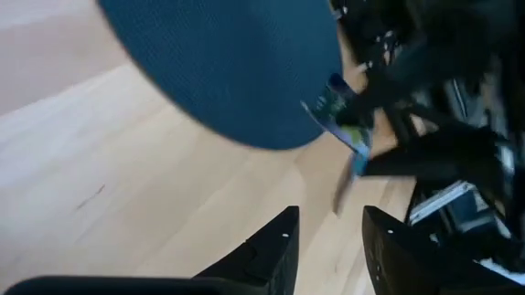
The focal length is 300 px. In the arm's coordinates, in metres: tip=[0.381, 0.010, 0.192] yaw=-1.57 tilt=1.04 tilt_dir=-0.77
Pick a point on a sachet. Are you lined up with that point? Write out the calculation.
Sachet: pixel (340, 123)
Spot straight below the gripper: (120, 242)
Offset right in the image ≈ 0.046 m
Offset up in the image ≈ 0.062 m
Image right, in the arm's axes = (cos(yaw), sin(yaw)) = (cos(-1.57), sin(-1.57)) = (0.001, -1.000)
Image up, in the arm's axes = (-sin(yaw), cos(yaw)) = (1.000, 0.001)
Move = offset right × image right + offset up × image up = 0.046 × (0.001, -1.000) + 0.062 × (1.000, 0.001) = (0.062, -0.046) m
Target = tip + move = (0.381, 0.010) + (0.062, -0.046) = (0.443, -0.036) m
Distance to move = √(0.062² + (-0.046)²) = 0.077 m
Lined up (within 0.02 m)? 0.077 ≥ 0.02, so no
